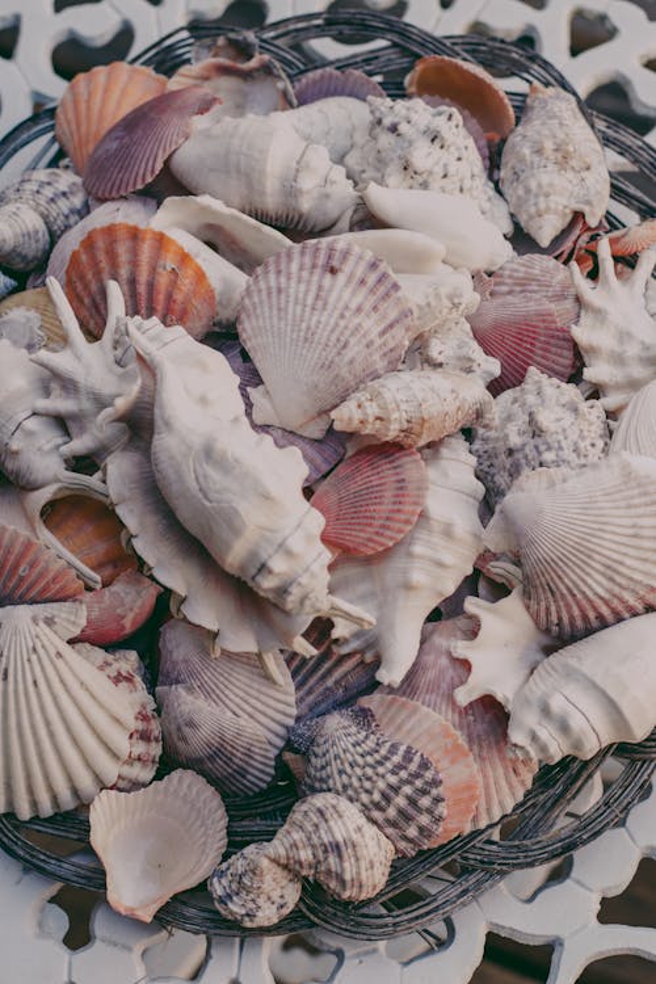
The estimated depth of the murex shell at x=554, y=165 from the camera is 608mm.
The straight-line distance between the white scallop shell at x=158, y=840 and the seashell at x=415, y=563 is 127mm.
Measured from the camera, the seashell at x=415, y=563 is 538mm away.
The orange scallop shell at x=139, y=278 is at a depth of 554mm.
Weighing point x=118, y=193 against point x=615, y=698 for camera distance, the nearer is point x=615, y=698.
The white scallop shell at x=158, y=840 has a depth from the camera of 529mm.
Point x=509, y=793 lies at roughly 533mm from the camera.
